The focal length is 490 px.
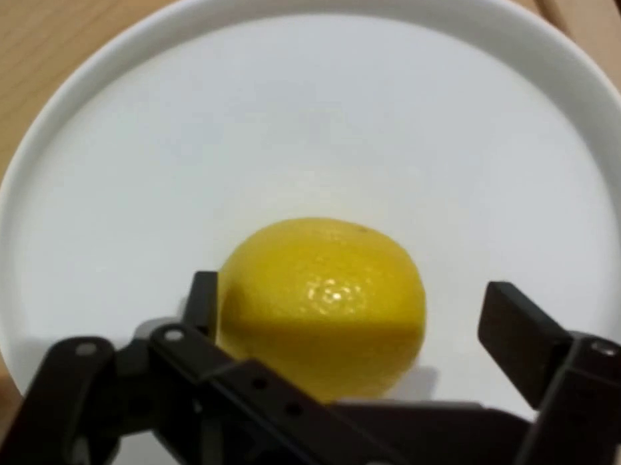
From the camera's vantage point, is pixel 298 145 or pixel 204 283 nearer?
pixel 204 283

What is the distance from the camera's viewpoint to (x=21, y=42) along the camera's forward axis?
0.163 m

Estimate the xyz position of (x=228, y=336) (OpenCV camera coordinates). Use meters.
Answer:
(-0.028, 0.035, 0.163)

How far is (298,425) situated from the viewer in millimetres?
81

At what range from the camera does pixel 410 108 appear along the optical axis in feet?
0.591

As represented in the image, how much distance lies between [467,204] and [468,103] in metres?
0.039

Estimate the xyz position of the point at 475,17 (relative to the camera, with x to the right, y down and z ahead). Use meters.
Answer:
(0.051, -0.068, 0.160)

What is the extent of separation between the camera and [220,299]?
0.167m

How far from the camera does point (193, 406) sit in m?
0.097

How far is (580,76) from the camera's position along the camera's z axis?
6.59 inches

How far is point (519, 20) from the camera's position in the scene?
157 millimetres

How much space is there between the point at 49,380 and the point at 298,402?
0.160 feet

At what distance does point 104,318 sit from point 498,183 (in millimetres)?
171

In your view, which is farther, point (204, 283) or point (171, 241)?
point (171, 241)

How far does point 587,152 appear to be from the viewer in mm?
183

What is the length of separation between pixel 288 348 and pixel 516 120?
0.114 metres

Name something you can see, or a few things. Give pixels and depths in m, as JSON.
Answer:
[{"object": "lemon", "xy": [320, 295], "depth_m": 0.155}]

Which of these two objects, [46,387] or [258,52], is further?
[258,52]
